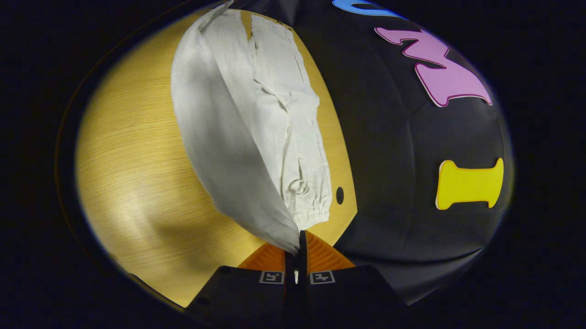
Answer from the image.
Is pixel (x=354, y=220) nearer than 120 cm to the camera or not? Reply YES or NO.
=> YES
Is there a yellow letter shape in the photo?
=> Yes, there is.
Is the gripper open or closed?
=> The gripper is closed, with its fingers together at the edge of the fabric.
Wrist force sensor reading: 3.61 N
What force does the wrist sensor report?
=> 3.61 N
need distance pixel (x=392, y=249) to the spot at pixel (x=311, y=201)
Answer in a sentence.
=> The actual distance between pixel (x=392, y=249) and the spot at pixel (x=311, y=201) is close to 46.2 cm.
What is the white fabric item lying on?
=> The white fabric item is on a light wood-grain surface.
